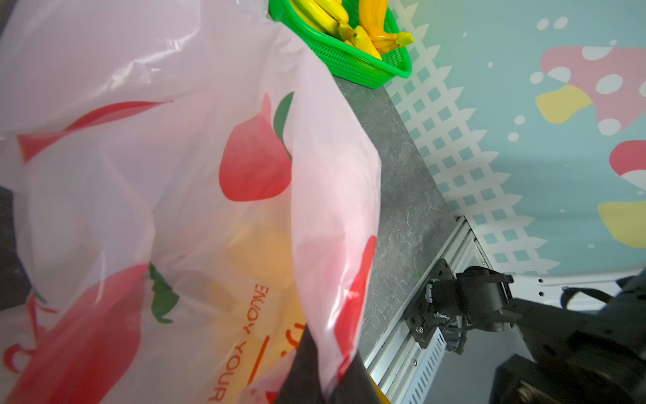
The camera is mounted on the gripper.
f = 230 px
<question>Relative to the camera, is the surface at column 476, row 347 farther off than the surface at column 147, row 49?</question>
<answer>yes</answer>
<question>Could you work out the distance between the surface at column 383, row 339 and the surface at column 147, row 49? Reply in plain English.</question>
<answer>distance from the surface at column 383, row 339 to the surface at column 147, row 49 is roughly 442 mm</answer>
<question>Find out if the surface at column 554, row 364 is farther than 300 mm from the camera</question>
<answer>no</answer>
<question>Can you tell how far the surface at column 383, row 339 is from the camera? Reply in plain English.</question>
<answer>From where the picture was taken, the surface at column 383, row 339 is about 381 mm away.</answer>
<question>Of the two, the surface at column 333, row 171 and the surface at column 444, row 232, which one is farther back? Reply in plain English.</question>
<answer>When the surface at column 333, row 171 and the surface at column 444, row 232 are compared by camera distance, the farther is the surface at column 444, row 232.</answer>
